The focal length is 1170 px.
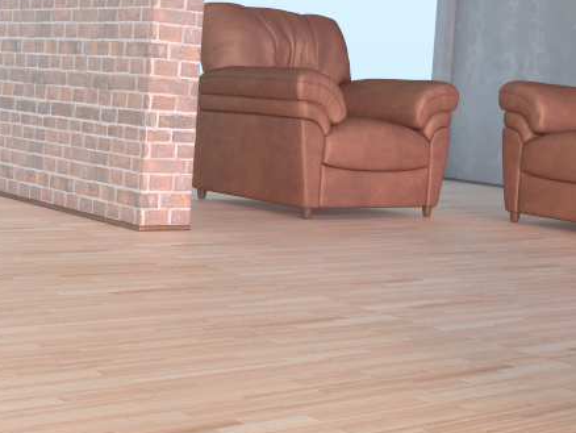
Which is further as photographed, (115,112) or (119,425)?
(115,112)

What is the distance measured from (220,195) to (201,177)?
34 cm

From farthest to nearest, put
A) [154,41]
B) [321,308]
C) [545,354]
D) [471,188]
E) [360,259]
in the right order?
[471,188] > [154,41] > [360,259] > [321,308] > [545,354]

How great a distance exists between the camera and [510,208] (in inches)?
208

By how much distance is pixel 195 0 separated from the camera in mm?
4155

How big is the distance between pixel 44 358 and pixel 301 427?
1.94ft

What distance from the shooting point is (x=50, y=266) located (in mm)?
3258

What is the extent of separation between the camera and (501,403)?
203 centimetres

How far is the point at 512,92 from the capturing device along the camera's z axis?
5254 millimetres

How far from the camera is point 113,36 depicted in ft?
14.1

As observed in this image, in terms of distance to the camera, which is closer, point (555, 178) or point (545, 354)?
point (545, 354)

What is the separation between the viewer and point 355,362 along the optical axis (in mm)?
2291

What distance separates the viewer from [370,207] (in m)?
5.06

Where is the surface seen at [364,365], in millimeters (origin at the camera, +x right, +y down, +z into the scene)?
(150, 287, 2272)

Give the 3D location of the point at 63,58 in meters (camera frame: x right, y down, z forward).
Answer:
(-0.86, -0.61, 4.60)

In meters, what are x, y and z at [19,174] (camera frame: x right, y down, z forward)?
(-1.09, -0.18, 4.91)

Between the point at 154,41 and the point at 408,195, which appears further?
the point at 408,195

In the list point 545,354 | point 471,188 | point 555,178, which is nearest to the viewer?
point 545,354

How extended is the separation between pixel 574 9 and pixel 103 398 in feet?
19.1

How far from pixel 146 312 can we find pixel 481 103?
17.9ft

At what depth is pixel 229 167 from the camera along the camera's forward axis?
17.1 ft

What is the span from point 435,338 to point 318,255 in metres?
1.25

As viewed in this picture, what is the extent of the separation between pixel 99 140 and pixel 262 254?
3.19 ft
